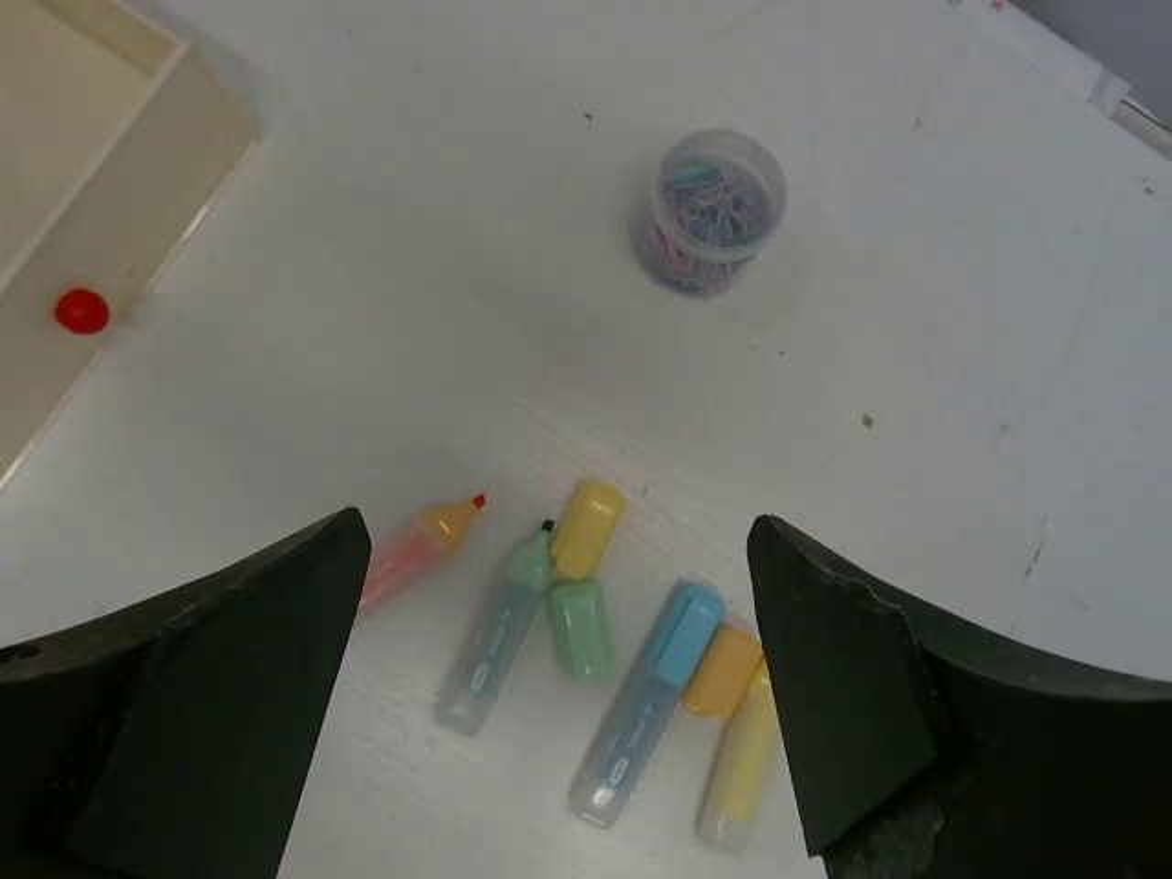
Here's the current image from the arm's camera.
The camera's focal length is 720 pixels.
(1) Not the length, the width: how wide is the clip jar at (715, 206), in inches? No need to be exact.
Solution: 2 in
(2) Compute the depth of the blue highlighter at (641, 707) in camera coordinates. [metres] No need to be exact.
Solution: 0.33 m
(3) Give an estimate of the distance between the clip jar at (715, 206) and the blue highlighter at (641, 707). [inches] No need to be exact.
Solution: 9 in
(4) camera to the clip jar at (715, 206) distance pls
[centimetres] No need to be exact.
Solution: 31 cm
